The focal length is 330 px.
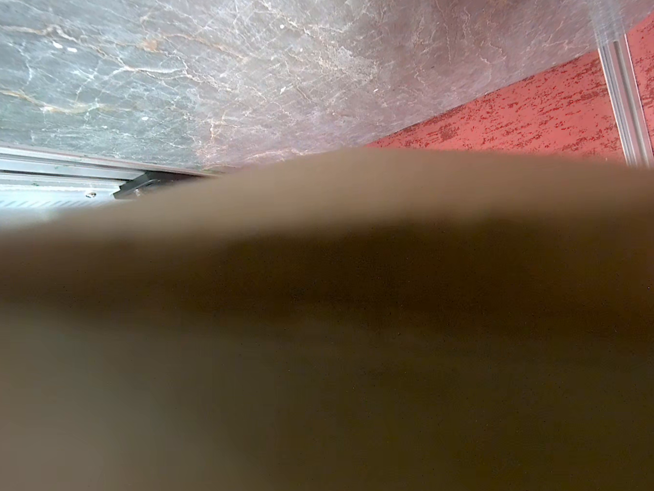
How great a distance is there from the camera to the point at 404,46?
333mm

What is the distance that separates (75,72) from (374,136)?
0.507 meters

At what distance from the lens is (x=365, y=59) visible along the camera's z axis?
0.335 m

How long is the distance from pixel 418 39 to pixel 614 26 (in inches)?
16.11

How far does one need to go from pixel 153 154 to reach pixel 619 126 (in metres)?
0.834

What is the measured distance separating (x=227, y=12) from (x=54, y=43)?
94mm

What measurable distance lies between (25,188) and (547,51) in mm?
701

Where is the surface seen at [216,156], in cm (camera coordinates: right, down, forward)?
(-14.6, -11.1, 46.9)

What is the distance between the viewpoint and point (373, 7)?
25.5 cm

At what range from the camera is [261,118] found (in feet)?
1.284

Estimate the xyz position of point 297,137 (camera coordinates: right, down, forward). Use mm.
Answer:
(-40, -149, 503)

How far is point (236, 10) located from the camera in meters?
0.218

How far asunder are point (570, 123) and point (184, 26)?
0.747 metres

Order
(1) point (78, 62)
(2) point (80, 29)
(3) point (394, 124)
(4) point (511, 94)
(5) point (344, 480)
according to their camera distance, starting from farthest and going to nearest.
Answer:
(4) point (511, 94)
(3) point (394, 124)
(1) point (78, 62)
(2) point (80, 29)
(5) point (344, 480)

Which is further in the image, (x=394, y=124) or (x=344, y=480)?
(x=394, y=124)

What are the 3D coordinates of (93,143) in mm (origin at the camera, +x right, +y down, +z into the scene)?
(-208, -85, 326)

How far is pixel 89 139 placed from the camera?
31.6cm

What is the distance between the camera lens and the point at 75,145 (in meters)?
0.318

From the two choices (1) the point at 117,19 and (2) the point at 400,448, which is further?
(1) the point at 117,19

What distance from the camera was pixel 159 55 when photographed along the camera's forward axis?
0.780ft

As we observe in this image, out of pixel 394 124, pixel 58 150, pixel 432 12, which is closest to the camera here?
pixel 432 12

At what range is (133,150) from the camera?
36.6cm

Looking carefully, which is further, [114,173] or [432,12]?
[114,173]
